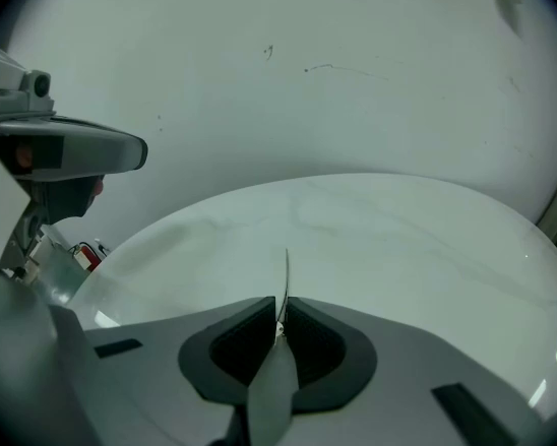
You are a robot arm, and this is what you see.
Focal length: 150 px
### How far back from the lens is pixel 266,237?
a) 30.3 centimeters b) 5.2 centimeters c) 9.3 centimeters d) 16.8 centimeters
d) 16.8 centimeters

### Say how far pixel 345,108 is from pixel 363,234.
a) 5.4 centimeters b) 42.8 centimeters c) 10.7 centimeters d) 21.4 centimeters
d) 21.4 centimeters

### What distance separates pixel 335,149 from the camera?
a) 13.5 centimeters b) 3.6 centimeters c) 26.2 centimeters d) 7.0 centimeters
c) 26.2 centimeters

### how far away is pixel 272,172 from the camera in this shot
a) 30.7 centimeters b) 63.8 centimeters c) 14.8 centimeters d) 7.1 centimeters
a) 30.7 centimeters

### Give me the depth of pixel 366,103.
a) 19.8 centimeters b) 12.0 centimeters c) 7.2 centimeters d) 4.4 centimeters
a) 19.8 centimeters

